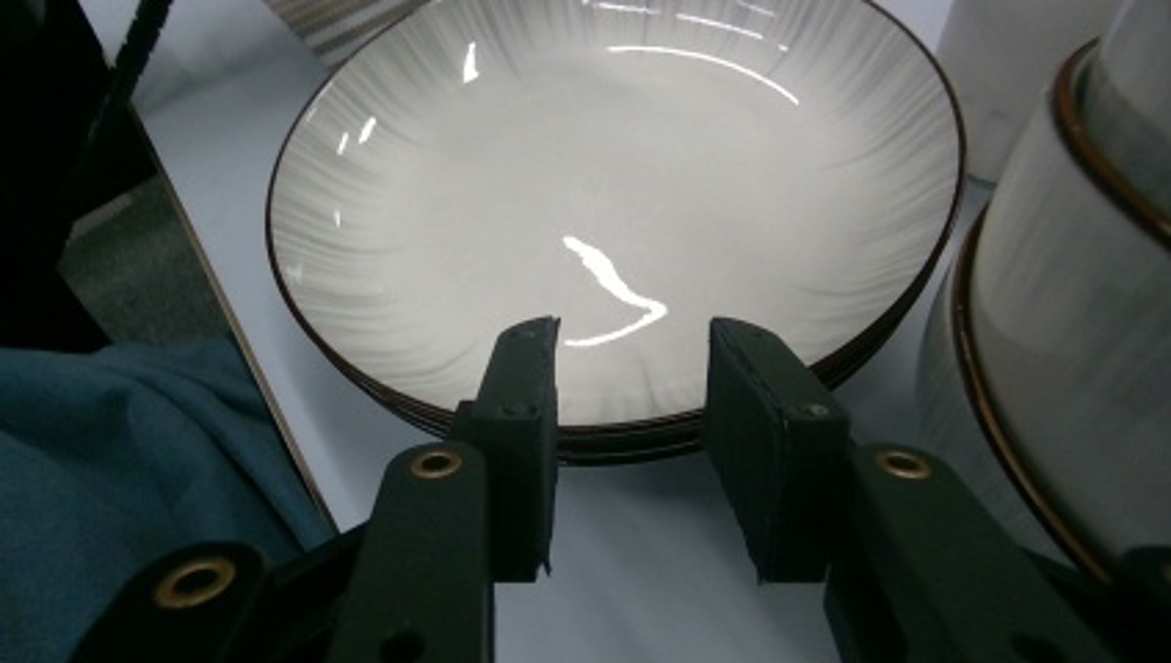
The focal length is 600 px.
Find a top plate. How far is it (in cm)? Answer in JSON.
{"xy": [631, 169], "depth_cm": 20.7}
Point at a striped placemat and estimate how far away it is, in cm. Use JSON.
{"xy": [338, 40], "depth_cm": 29.8}
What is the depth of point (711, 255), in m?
0.180
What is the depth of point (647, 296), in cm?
17.8
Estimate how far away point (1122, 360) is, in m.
0.066
